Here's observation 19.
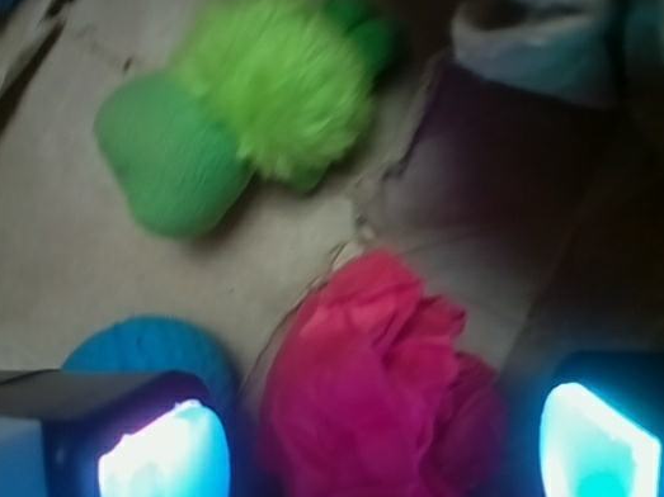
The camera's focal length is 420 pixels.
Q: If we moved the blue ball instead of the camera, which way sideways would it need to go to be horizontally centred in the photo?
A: right
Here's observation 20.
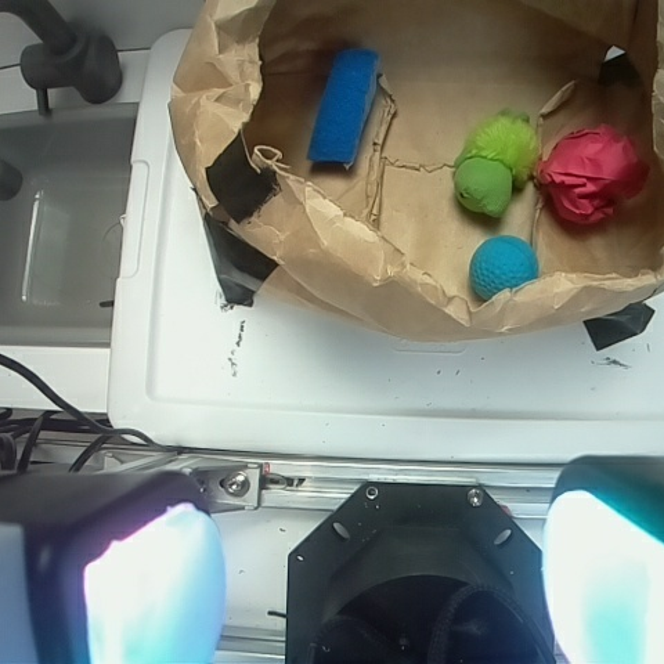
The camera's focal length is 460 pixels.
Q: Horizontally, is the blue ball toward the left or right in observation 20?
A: right
